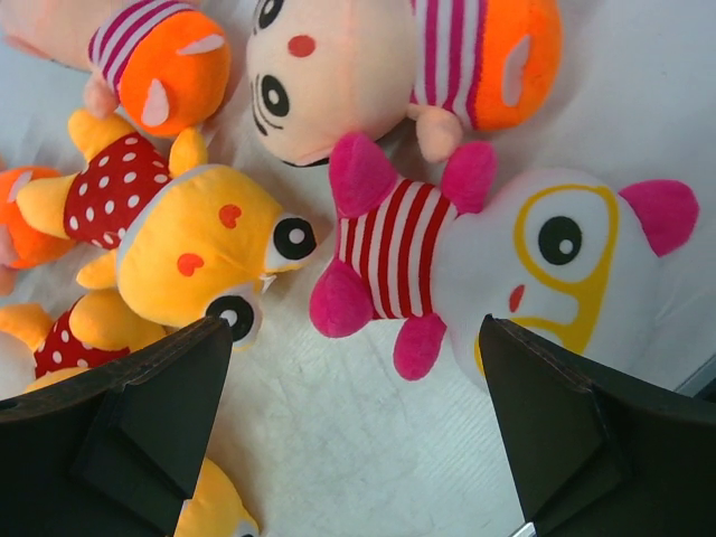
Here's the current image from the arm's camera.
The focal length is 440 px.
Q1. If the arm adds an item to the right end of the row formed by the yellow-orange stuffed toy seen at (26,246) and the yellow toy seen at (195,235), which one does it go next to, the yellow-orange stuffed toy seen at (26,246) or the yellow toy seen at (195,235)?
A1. the yellow toy

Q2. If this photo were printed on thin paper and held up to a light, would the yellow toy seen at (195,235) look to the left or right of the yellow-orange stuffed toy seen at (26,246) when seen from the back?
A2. left

